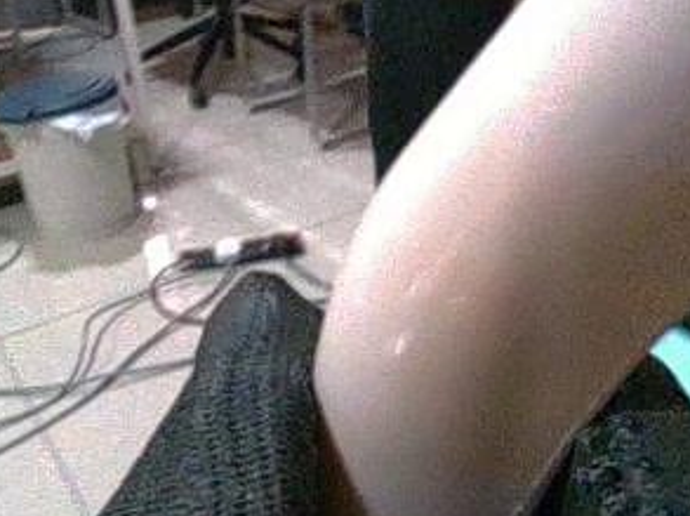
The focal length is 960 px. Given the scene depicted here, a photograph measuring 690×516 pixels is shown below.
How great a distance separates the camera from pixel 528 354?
0.062 metres

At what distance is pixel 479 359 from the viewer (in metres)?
0.063

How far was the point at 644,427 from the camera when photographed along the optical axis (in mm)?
70

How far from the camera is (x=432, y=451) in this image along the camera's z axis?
66 millimetres

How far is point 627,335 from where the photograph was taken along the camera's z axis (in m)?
0.064

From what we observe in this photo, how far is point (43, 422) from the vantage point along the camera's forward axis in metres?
1.360

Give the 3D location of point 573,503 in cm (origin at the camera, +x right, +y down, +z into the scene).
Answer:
(1.6, 1.7, 6.8)

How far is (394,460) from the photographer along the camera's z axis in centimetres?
6.8

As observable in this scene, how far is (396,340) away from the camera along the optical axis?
0.065 m

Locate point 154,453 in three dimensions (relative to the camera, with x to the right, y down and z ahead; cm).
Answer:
(-1.5, 1.5, 7.4)

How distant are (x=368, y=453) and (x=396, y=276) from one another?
13mm

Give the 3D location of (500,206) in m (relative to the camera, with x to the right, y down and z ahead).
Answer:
(0.010, -0.003, 0.061)

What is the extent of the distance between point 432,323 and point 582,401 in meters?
0.011

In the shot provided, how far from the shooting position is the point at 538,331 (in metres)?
0.062
